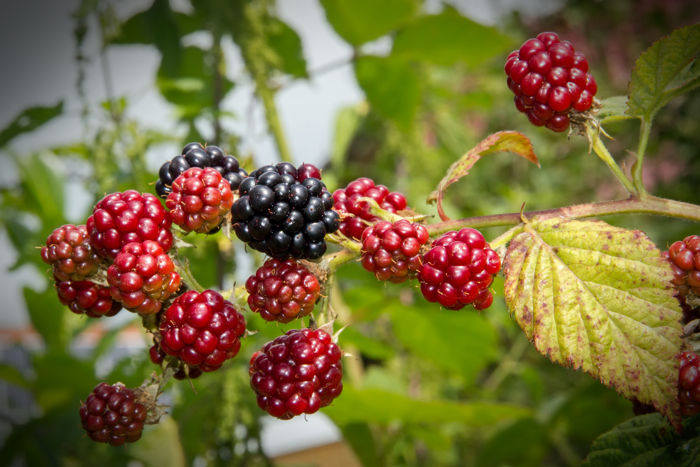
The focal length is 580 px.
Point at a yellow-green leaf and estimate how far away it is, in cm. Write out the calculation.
Position in the image: (600, 305)
Edges: (526, 225), (679, 425)
Apparent span = √((679 − 526)² + (425 − 225)²) = 252 px
Actual span ≈ 4.7 cm
Distance from the camera = focal length × actual span / apparent span = 580 × 4.7 / 252 = 10.8 cm
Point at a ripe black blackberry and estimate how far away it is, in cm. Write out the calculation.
Position in the image: (285, 211)
Edges: (238, 192), (337, 228)
Apparent span = √((337 − 238)² + (228 − 192)²) = 105 px
Actual span ≈ 2.0 cm
Distance from the camera = focal length × actual span / apparent span = 580 × 2.0 / 105 = 11.0 cm
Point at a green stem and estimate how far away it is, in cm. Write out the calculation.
Position in the image: (641, 157)
Edges: (639, 196), (645, 117)
Apparent span = √((645 − 639)² + (196 − 117)²) = 79 px
Actual span ≈ 1.6 cm
Distance from the camera = focal length × actual span / apparent span = 580 × 1.6 / 79 = 11.7 cm
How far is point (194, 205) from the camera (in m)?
0.112
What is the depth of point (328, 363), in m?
0.114
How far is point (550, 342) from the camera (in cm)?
11.1
